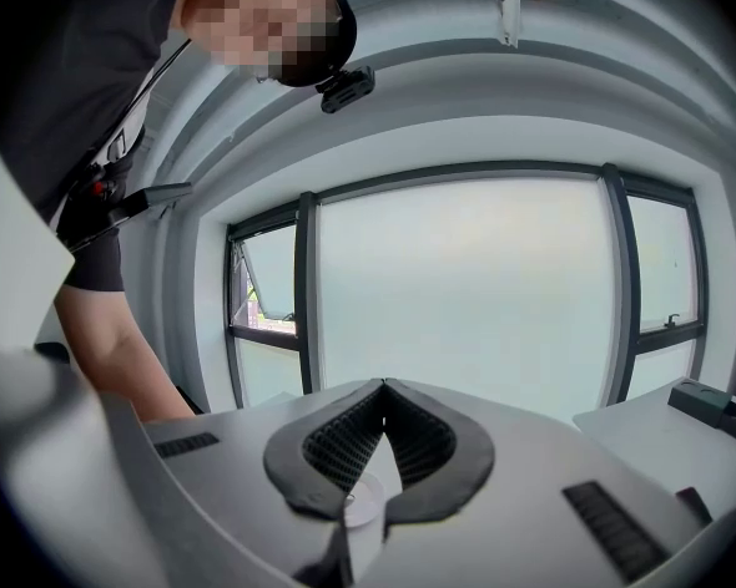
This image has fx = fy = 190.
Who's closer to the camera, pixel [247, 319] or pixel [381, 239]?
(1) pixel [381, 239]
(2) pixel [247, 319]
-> (1) pixel [381, 239]
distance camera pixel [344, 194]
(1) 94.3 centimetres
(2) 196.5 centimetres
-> (1) 94.3 centimetres
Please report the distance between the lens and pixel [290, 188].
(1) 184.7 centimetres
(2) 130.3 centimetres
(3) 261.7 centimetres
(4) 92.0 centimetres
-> (4) 92.0 centimetres
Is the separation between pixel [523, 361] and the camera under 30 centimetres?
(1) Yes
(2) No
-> (2) No
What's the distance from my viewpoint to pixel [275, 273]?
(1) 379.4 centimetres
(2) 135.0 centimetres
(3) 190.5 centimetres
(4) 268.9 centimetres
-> (2) 135.0 centimetres
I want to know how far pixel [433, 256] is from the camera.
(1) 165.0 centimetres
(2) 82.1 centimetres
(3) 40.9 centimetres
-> (2) 82.1 centimetres
